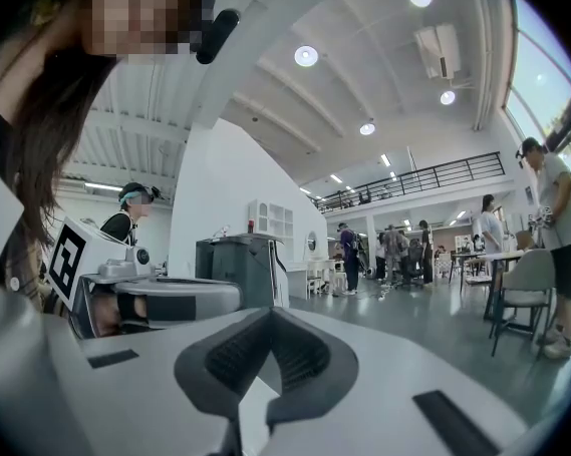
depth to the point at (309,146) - 6.512 m
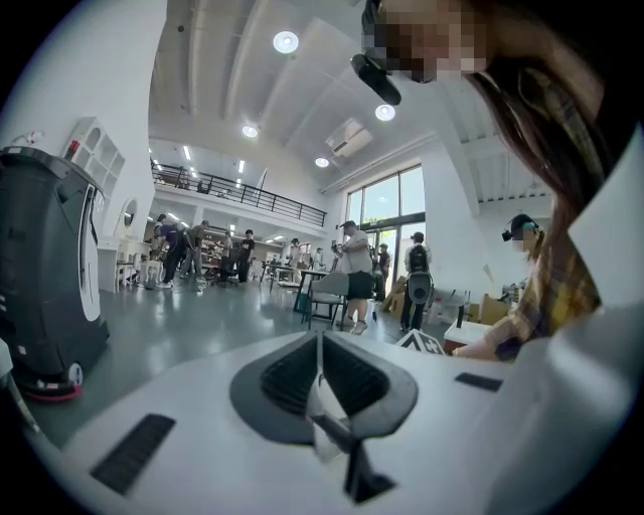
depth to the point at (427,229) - 3.459 m
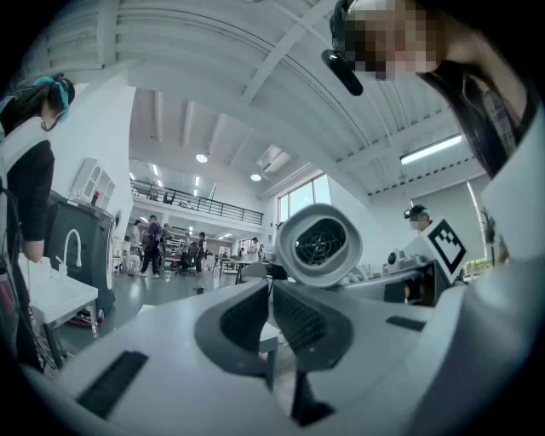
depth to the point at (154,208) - 4.799 m
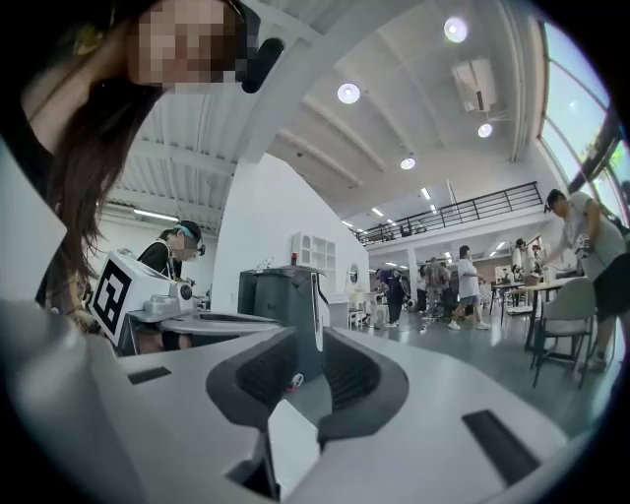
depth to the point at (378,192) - 6.376 m
